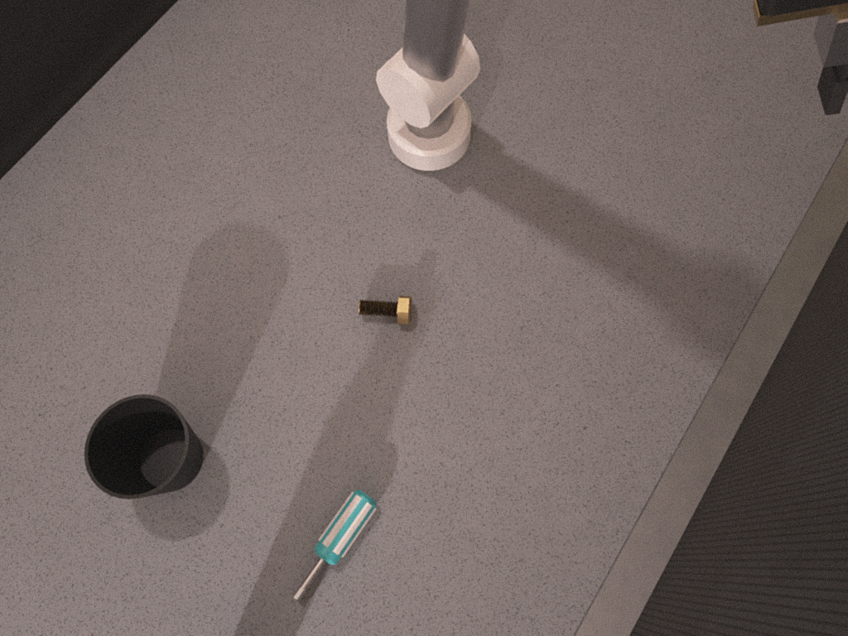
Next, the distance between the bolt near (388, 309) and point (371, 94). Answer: 26.3cm
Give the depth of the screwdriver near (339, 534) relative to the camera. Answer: 58.3cm
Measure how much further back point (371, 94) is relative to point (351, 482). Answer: 14.1cm
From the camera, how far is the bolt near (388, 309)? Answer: 65.7cm
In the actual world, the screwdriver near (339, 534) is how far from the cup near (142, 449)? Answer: 20.3cm
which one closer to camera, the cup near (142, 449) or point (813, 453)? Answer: the cup near (142, 449)
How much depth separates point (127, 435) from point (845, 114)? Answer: 13.8cm
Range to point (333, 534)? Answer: 58.2cm
